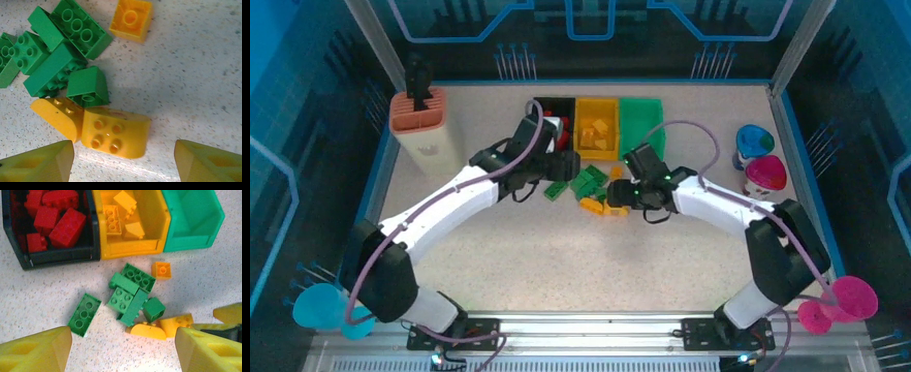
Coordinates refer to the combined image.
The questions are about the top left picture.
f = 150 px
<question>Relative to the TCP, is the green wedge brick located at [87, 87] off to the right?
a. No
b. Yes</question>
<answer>a. No</answer>
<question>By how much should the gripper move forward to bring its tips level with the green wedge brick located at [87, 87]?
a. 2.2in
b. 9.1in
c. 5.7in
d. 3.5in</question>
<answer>a. 2.2in</answer>
